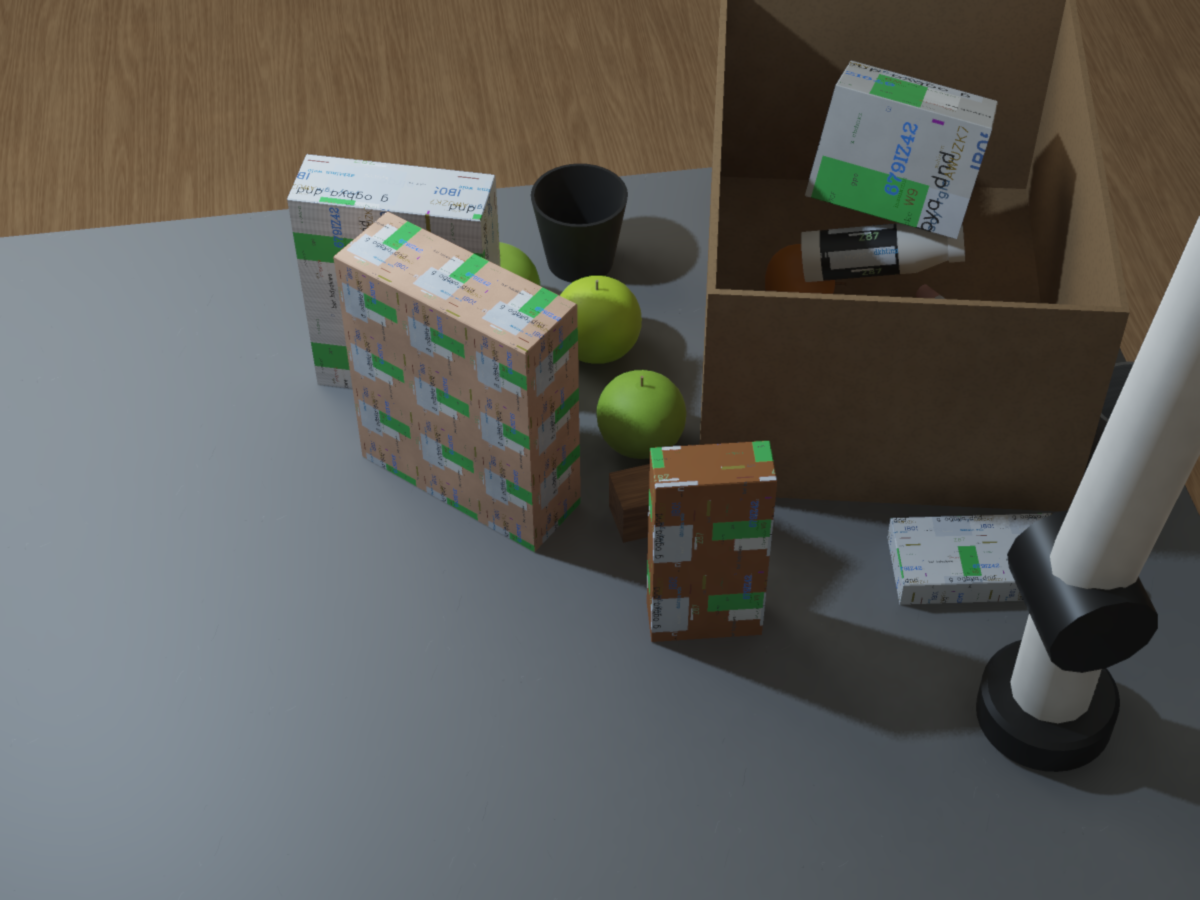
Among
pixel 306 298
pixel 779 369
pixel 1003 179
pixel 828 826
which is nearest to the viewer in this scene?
pixel 828 826

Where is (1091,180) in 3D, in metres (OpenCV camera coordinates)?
(0.383, -0.210, 1.470)

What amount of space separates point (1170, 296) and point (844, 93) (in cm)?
49.5

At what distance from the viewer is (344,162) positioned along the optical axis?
147.9 cm

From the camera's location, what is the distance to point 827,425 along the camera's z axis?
145.0 cm

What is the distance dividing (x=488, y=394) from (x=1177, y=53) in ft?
6.488

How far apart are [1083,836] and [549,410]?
0.483 meters

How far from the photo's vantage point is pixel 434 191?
1455 mm

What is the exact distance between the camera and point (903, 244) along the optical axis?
1548mm

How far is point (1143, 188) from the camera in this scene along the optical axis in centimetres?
276.0

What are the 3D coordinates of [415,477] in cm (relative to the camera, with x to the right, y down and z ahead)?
(-14.8, 2.2, 151.6)

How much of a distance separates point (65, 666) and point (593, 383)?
491 millimetres

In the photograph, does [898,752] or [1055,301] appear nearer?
[898,752]

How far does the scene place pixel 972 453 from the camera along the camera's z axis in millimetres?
1462

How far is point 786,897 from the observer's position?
1276mm

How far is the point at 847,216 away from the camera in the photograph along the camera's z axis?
1.742 meters

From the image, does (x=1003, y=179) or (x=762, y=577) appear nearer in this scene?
(x=762, y=577)

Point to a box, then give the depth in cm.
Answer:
(463, 378), 138.2 cm
